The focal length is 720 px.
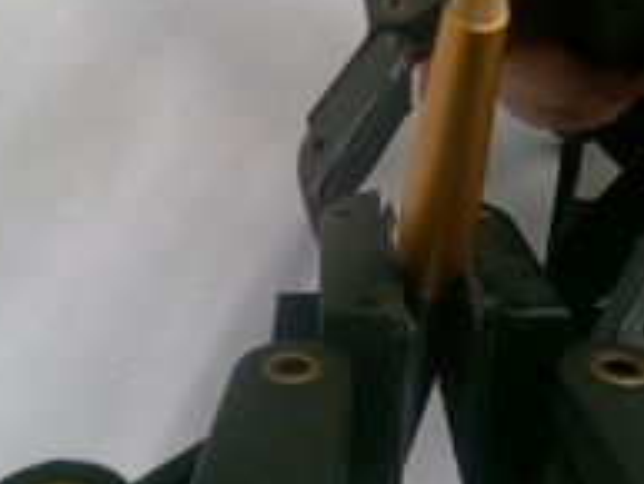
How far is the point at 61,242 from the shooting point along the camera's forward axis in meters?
0.193

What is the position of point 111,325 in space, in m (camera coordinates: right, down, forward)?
(-0.055, 0.022, 0.190)

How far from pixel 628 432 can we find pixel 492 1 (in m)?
0.045

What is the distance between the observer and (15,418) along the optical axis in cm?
16.7

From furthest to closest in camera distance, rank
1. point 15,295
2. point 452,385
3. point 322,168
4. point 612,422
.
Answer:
point 15,295 → point 322,168 → point 452,385 → point 612,422

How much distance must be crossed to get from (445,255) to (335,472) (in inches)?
1.43

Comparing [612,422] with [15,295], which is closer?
[612,422]

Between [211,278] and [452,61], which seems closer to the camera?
[452,61]

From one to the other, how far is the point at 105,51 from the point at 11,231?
2.84 inches

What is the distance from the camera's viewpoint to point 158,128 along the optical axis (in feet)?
0.745

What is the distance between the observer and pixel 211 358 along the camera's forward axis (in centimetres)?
20.2

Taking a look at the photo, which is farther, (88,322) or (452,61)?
(88,322)

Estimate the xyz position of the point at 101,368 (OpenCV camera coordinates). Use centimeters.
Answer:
(-5.6, 3.2, 18.3)

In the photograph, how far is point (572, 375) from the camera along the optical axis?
0.072 meters

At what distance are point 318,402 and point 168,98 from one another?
18.3cm

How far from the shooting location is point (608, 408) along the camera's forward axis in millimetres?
67

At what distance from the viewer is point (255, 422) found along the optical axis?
67 mm

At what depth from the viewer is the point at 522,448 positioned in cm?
8.1

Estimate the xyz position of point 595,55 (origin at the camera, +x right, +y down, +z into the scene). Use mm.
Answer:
(73, -50, 193)

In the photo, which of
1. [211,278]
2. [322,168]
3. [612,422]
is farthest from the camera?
[211,278]

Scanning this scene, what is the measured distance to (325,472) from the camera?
0.060m
